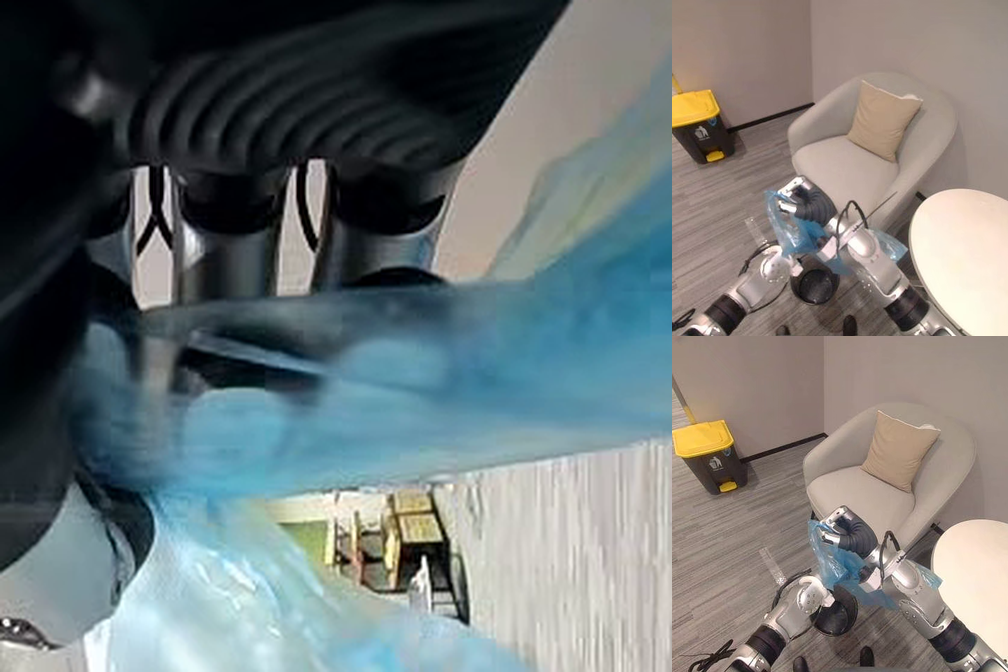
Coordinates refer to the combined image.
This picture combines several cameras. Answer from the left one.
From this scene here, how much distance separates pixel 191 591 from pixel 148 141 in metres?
0.103

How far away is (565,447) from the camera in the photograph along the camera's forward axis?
0.308 ft

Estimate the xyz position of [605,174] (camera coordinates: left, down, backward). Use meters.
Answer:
(-0.030, -0.018, -0.096)

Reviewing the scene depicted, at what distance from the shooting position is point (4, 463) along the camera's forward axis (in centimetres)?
6.8

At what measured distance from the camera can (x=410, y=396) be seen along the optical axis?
0.093 metres

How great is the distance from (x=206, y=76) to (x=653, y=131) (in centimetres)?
5.8

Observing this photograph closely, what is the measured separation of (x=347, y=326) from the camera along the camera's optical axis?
91 millimetres

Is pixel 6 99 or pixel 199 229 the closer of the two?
pixel 6 99

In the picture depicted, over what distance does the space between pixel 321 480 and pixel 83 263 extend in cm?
5.2

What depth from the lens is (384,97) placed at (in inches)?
2.84

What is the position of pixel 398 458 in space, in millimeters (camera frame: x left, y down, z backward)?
(-8, 16, -98)

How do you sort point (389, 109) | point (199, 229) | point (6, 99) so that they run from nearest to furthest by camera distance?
point (6, 99) → point (389, 109) → point (199, 229)

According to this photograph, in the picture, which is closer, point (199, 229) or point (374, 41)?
point (374, 41)

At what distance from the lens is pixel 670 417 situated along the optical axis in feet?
0.275

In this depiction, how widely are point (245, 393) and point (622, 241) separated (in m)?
0.044

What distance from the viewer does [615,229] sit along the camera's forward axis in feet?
0.287

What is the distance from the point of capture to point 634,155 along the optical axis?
95 mm

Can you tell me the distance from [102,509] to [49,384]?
0.132 ft

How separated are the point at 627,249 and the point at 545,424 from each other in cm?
2.1

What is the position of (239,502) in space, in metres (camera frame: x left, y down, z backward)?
(0.017, 0.030, -0.129)

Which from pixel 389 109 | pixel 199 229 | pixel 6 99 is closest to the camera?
pixel 6 99

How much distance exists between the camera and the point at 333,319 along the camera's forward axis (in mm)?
91

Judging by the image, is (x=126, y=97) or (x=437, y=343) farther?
(x=437, y=343)
